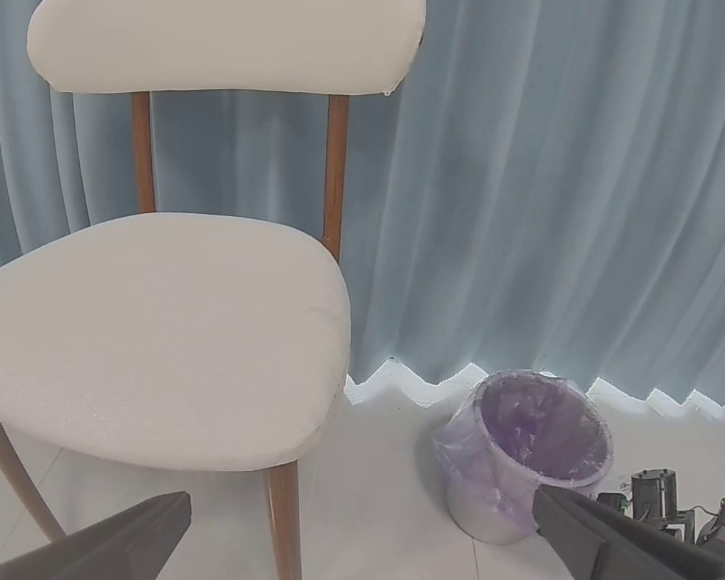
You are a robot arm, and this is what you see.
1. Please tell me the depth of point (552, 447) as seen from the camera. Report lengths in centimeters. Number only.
61.3
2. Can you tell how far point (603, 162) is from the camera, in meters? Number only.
0.622
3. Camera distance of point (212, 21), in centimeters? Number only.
36.5
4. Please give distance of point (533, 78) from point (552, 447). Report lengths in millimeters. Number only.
665
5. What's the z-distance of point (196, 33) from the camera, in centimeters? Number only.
37.5
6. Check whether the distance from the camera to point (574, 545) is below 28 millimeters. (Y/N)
N
